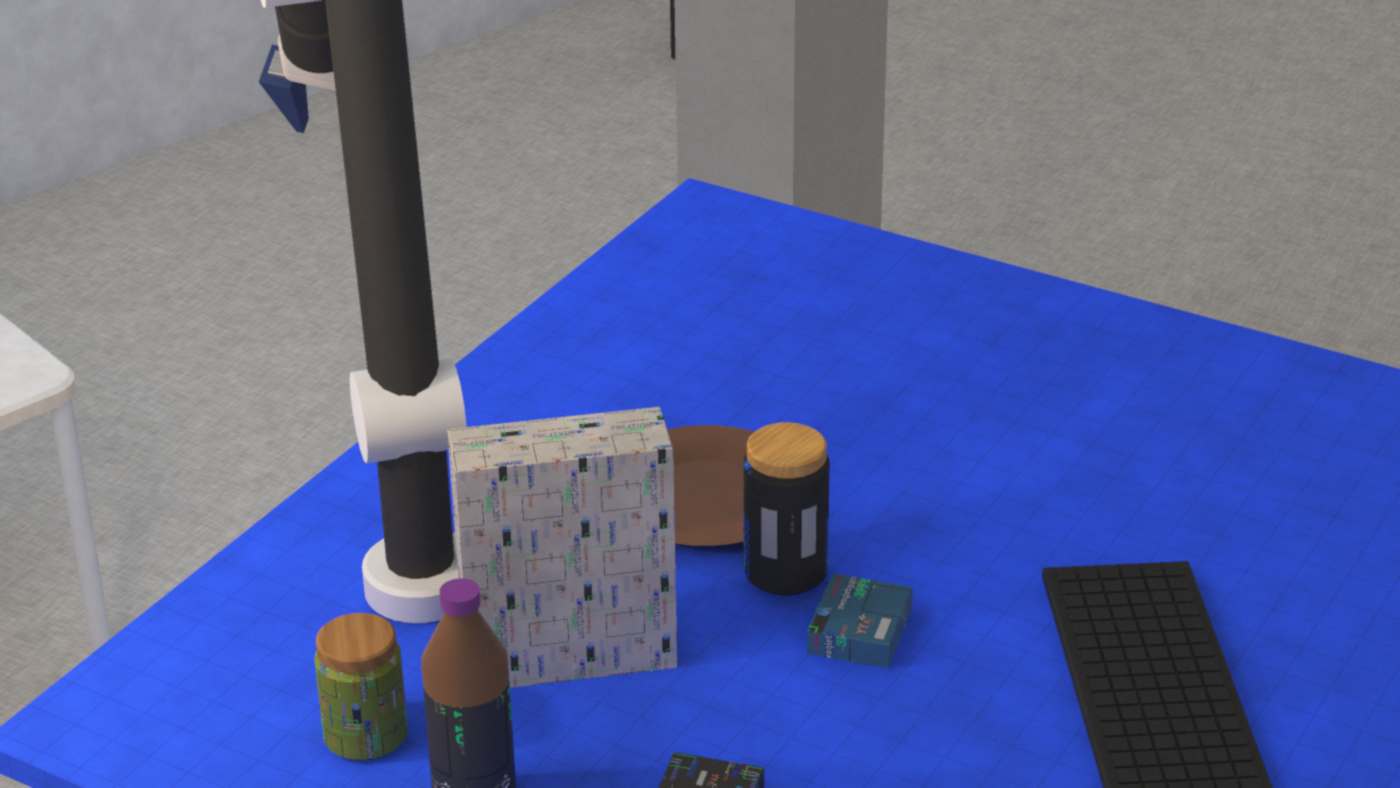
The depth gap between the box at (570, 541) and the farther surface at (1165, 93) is 2.85 metres.
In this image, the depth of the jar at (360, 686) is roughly 2.07 metres.
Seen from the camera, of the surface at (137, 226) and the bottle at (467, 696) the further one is the surface at (137, 226).
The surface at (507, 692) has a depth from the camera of 2.00 metres.
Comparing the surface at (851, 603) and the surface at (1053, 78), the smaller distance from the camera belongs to the surface at (851, 603).
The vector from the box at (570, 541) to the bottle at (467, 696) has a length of 0.20 metres.
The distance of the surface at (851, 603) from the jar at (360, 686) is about 0.44 metres.
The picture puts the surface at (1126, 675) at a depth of 2.18 metres.
